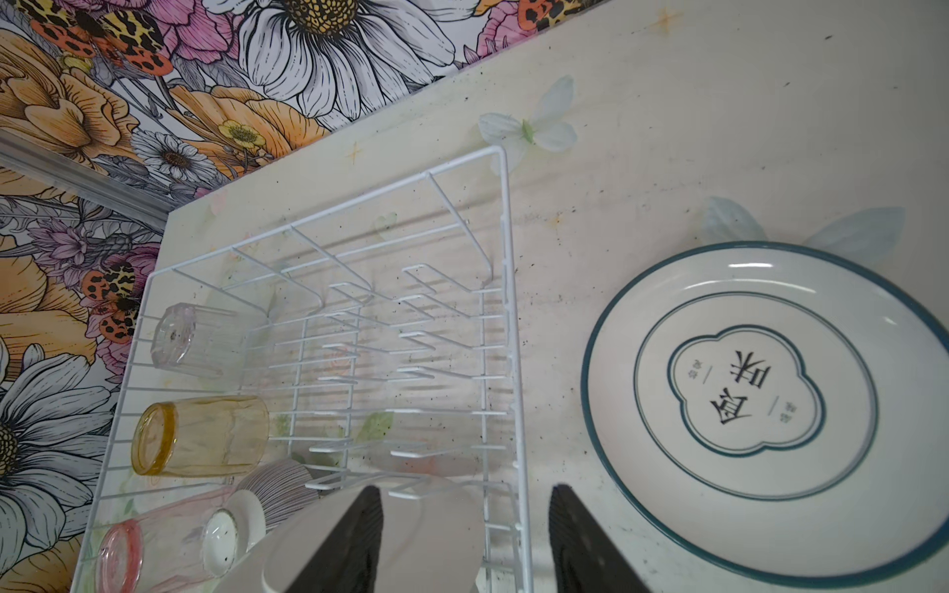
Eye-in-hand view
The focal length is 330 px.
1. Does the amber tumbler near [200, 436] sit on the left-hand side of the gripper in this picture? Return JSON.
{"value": true}
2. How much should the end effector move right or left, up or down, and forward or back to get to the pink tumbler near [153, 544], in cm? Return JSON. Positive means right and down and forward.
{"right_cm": -27.5, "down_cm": 21.6, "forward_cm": 11.8}
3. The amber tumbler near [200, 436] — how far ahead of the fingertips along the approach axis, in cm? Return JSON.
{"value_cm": 17.4}
